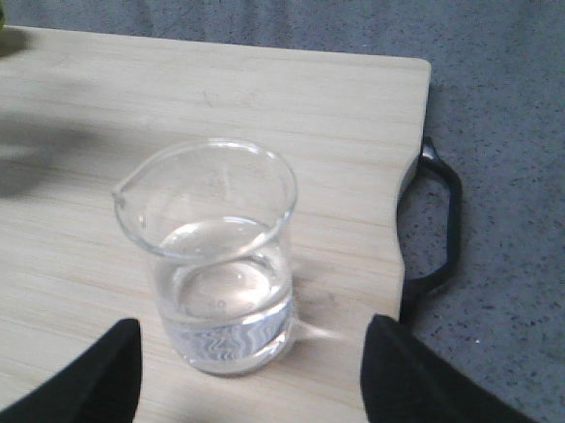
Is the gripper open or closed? Open
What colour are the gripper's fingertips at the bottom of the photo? Black
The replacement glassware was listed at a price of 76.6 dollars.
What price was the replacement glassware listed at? 76.6 dollars
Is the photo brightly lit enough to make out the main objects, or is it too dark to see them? It is lit well enough to make out the main objects clearly.
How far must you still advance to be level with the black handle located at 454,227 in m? 0.096 m.
